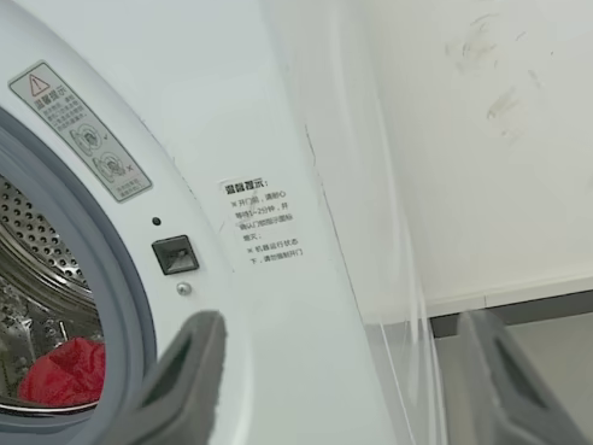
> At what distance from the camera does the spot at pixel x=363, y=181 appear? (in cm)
46.6 cm.
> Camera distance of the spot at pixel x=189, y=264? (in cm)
35.7 cm.
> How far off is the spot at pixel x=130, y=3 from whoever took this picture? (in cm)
28.5 cm.
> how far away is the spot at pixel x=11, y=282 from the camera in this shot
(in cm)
82.4 cm.
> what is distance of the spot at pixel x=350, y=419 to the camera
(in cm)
36.3 cm.
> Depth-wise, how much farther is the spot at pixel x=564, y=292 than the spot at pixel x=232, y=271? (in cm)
60.4 cm.
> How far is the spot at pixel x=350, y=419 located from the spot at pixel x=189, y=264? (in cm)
13.8 cm.
